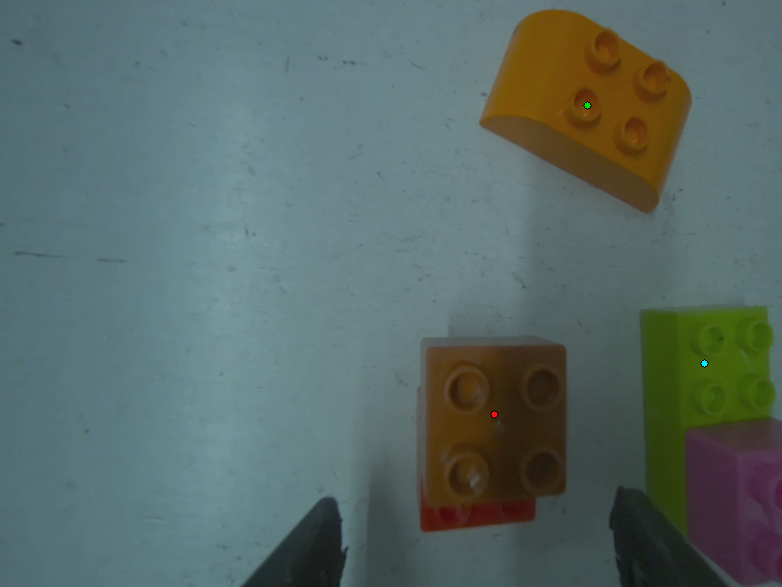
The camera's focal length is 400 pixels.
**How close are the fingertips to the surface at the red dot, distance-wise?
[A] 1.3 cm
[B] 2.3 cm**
B

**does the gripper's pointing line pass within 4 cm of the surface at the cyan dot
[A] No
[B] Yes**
A

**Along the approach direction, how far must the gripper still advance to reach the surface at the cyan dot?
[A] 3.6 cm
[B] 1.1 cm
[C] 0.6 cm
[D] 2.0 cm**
A

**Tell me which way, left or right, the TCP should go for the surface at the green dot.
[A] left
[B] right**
B

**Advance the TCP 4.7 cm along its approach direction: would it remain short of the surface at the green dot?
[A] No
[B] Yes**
B

